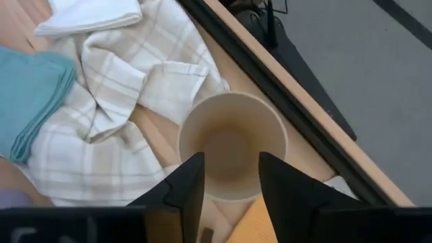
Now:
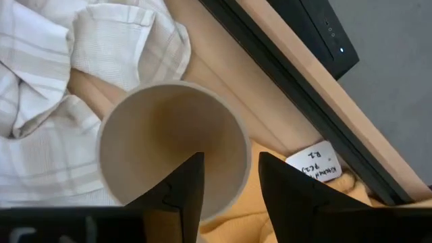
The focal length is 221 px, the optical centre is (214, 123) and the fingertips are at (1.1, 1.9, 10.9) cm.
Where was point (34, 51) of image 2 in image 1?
[116, 86]
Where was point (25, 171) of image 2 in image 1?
[91, 170]
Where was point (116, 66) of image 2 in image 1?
[172, 104]
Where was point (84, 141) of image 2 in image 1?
[133, 158]
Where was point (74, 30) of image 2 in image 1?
[148, 76]
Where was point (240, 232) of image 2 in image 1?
out of view
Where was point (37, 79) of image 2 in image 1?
[110, 106]
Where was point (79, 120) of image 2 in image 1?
[132, 142]
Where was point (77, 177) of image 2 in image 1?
[126, 183]
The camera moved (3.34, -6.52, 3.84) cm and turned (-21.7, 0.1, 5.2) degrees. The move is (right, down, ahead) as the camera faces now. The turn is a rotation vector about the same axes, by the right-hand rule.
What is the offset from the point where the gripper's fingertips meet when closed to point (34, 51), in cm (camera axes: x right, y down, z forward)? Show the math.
Match in image 1: (116, 86)
Lens distortion: small
Corrected for the turn = (116, 86) rotated by (21.7, -0.1, -5.2) degrees = (94, 0)
Shift in x = 94 - 34 = 60 px
Pixels from centre = 94 - 214 = -120 px
Depth = (focal length · move right - pixels from centre · move ahead) / shift = (221 · 3.34 - (-120) · 3.84) / 60 = (738.14 - (-460.8)) / 60 = 1198.94 / 60 = 20.0 cm
Right of the camera ≈ -16.5 cm
Down from the camera ≈ -6.6 cm
From the fingertips = (right, down, depth) - fingertips = (-16.5, -6.6, 20.0) - (1.1, 1.9, 10.9) = (-17.6, -8.5, 9.1) cm
Would closing now pinch that exact spot? no
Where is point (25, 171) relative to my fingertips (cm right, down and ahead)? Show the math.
Match in image 1: (91, 170)
Lens distortion: small
Corrected for the turn = (91, 170) rotated by (21.7, -0.1, -5.2) degrees = (93, 96)
Shift in y = 96 - 171 = -75 px
Pixels from centre = 96 - 123 = -27 px
Depth = (focal length · move down - pixels from centre · move ahead) / shift = (221 · (-6.52) - (-27) · 3.84) / (-75) = (-1440.92 - (-103.68)) / (-75) = -1337.24 / (-75) = 17.8 cm
Right of the camera ≈ -15.4 cm
Down from the camera ≈ 3.9 cm
From the fingertips = (right, down, depth) - fingertips = (-15.4, 3.9, 17.8) - (1.1, 1.9, 10.9) = (-16.5, 2.0, 6.9) cm
Would closing now pinch that exact spot? no
